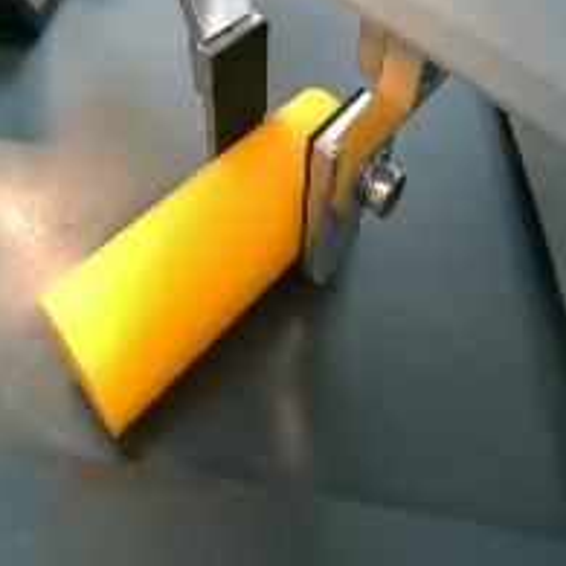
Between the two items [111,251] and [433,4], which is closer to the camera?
[433,4]

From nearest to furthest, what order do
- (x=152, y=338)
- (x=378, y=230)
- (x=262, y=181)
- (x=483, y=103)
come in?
(x=152, y=338)
(x=262, y=181)
(x=378, y=230)
(x=483, y=103)

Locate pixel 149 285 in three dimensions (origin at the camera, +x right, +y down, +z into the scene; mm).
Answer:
(-37, 1, 122)

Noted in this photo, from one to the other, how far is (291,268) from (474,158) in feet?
0.297

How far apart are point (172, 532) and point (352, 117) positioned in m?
0.085

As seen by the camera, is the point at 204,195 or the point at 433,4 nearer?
the point at 433,4

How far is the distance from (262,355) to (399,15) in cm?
8.3

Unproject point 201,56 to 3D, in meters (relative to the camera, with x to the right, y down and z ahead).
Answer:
(-0.025, -0.052, 0.137)

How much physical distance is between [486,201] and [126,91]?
5.80 inches

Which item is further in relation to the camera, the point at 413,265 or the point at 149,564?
the point at 413,265

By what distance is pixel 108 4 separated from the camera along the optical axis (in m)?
0.215

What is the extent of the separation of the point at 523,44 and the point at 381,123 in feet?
0.160

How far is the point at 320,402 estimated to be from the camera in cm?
13.0

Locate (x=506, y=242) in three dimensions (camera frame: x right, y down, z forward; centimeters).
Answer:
(8.1, -1.1, 16.8)

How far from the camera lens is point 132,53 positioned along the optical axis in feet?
0.650

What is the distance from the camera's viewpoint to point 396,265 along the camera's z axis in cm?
15.7

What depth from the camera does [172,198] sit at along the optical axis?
13.6 centimetres

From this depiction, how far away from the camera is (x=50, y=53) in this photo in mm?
192

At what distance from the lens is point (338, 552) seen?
9.0 centimetres

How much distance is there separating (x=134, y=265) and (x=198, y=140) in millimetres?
64

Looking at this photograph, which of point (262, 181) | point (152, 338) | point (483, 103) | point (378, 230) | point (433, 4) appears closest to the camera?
point (433, 4)

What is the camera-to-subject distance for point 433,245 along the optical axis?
0.536ft

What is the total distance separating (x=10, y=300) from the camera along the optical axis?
133mm
